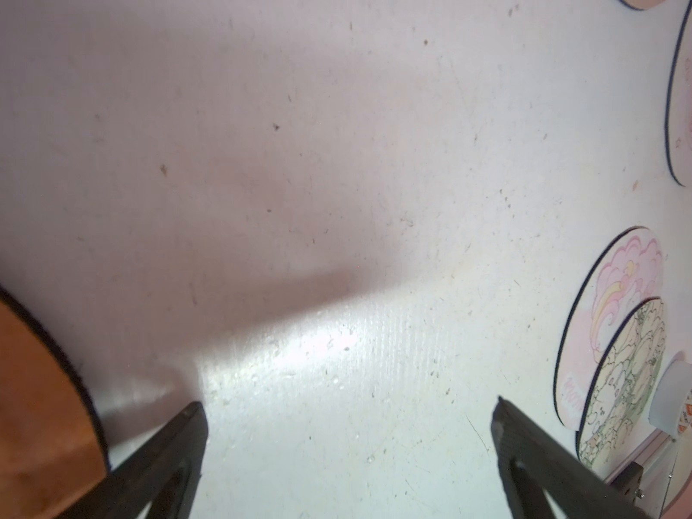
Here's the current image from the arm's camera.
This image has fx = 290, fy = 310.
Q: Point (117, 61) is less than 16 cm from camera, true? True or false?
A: True
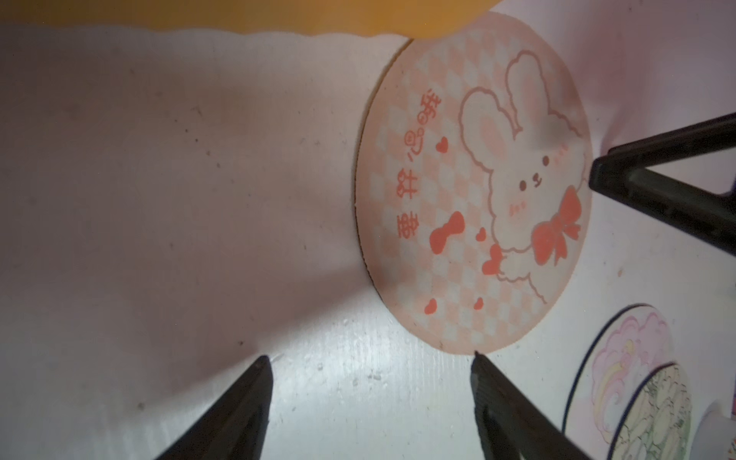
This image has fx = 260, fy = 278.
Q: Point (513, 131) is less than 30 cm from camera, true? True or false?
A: True
